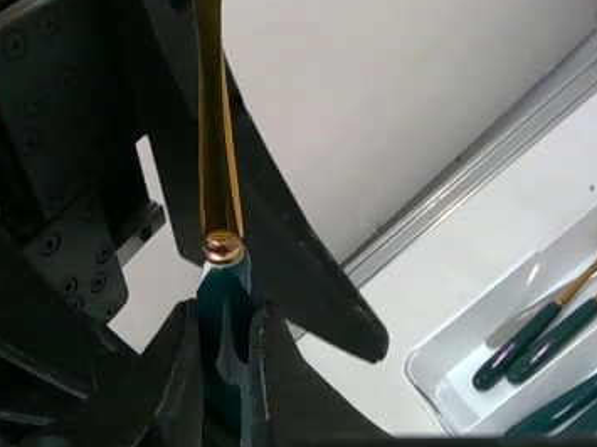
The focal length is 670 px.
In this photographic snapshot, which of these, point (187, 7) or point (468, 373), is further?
point (468, 373)

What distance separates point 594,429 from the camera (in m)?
0.411

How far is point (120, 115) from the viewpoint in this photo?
0.575ft

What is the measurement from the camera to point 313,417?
81 mm

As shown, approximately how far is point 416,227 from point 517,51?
0.788 ft

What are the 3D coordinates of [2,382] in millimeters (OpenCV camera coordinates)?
(-74, 40, 161)

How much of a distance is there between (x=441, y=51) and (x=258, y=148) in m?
0.602

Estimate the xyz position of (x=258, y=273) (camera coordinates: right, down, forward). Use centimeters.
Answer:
(-1.2, 1.4, 19.1)

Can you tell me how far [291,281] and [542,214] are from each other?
442mm

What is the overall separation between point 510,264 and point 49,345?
48.2cm

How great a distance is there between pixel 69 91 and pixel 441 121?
65.6cm

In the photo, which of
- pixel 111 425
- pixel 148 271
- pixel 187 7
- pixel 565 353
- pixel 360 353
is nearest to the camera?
pixel 111 425

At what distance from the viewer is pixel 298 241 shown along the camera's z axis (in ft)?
0.583

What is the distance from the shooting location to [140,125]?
0.183 meters

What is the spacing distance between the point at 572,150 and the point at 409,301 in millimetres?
197

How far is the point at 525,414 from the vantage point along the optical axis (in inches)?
17.57

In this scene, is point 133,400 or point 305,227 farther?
point 305,227

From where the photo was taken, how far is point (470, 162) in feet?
2.366

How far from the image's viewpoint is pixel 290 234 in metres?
0.177

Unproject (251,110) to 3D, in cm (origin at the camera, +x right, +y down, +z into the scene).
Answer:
(-5.0, -11.9, 69.6)

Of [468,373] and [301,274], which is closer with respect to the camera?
[301,274]

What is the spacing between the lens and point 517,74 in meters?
0.775

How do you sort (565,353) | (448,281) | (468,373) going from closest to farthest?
(565,353), (468,373), (448,281)
